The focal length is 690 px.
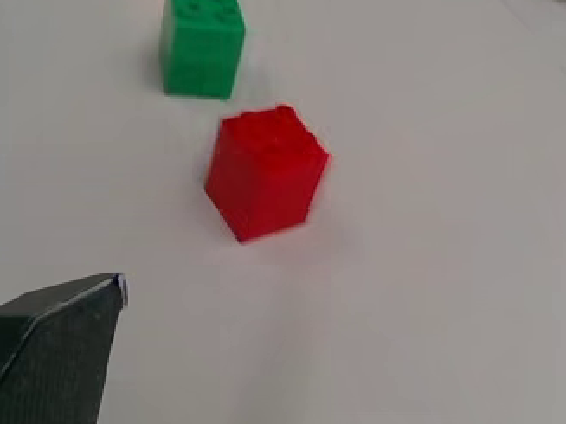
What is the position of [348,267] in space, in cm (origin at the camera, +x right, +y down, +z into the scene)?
(2.6, 2.2, 26.7)

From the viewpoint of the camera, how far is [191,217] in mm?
266

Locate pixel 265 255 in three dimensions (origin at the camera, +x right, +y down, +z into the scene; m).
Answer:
(-0.006, 0.017, 0.262)

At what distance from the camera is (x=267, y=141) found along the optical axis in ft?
0.815

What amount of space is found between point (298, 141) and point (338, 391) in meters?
0.090

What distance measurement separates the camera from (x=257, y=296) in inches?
9.73

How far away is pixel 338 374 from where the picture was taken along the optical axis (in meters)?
0.232

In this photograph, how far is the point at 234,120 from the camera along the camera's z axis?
0.829ft

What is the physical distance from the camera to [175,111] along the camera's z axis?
11.97 inches

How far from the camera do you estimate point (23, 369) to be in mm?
69

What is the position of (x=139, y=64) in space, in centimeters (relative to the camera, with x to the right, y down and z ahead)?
(-6.5, -6.7, 31.9)

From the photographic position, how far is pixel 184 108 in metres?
0.307

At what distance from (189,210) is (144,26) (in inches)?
4.64

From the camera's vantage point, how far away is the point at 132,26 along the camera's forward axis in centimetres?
33.7
